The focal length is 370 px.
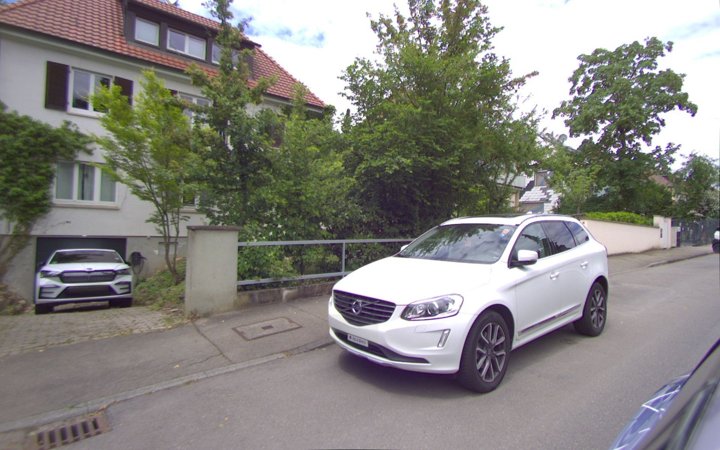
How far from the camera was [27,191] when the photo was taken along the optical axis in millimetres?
11574

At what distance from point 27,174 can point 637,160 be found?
93.5 feet

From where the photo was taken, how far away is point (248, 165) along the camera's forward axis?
693 cm

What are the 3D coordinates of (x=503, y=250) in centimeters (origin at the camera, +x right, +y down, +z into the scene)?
(157, 31, 396)

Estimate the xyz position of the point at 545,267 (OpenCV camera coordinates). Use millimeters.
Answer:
(2136, 503, 4168)

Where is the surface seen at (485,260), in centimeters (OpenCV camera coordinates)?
(134, 40, 384)

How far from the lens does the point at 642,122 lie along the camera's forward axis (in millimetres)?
22258

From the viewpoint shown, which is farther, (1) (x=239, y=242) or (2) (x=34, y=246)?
(2) (x=34, y=246)

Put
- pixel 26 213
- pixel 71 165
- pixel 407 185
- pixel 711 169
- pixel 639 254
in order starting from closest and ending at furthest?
1. pixel 407 185
2. pixel 26 213
3. pixel 71 165
4. pixel 639 254
5. pixel 711 169

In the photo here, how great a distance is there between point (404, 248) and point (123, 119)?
326 inches

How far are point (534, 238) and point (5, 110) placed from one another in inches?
596

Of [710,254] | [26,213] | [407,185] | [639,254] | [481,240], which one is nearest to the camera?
[481,240]

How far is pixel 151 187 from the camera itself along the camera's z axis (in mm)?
10129

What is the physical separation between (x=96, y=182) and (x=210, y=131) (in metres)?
8.39

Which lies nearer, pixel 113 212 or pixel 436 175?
pixel 436 175

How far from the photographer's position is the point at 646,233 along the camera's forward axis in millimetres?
19557

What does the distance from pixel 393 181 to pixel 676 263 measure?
13361 millimetres

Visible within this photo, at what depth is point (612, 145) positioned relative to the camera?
24781 mm

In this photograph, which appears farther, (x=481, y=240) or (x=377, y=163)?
(x=377, y=163)

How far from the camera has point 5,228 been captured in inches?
454

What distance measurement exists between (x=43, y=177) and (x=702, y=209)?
165ft

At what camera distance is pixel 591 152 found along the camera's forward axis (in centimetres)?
2371

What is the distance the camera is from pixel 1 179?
446 inches
